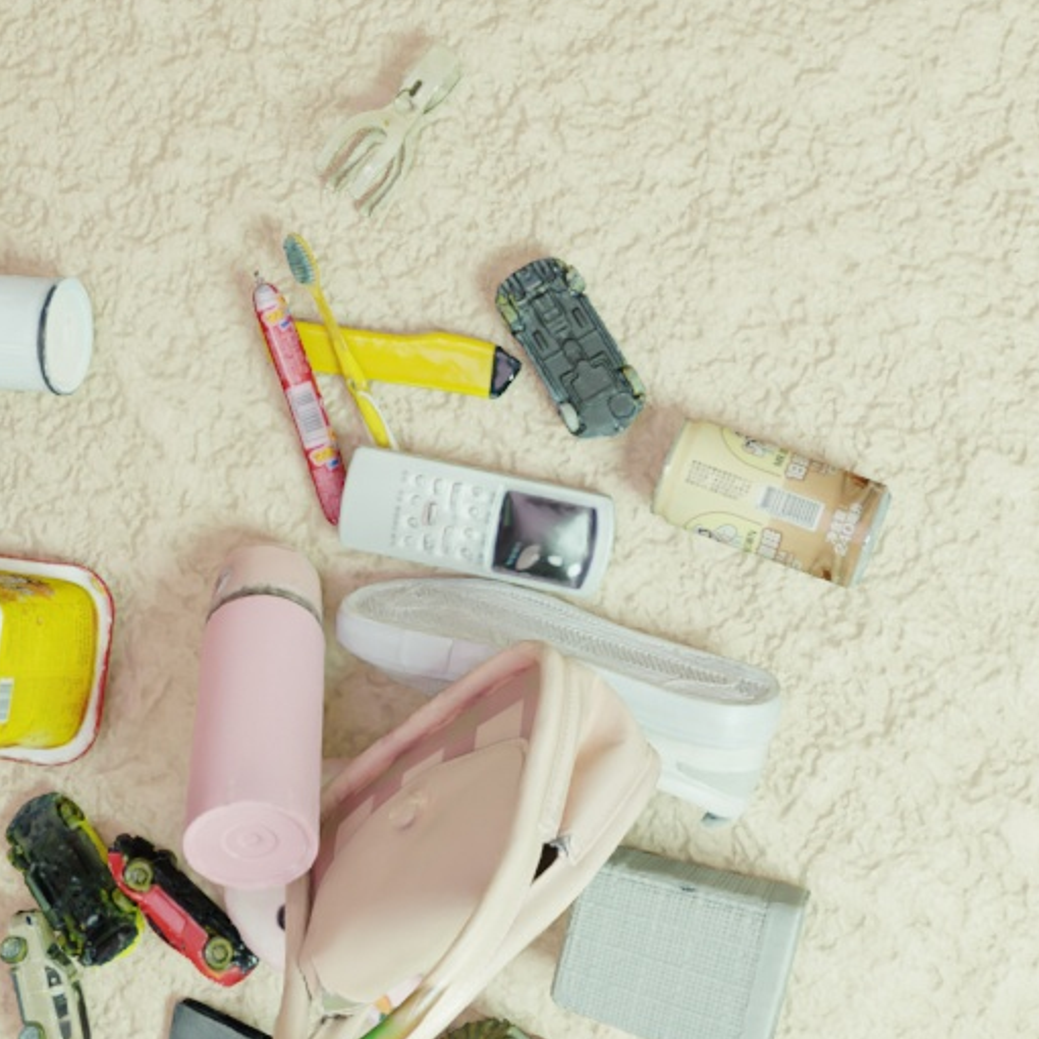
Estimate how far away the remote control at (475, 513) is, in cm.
101.7
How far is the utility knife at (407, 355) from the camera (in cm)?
104.3
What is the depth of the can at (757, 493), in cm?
98.3
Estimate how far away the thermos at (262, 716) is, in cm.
97.1
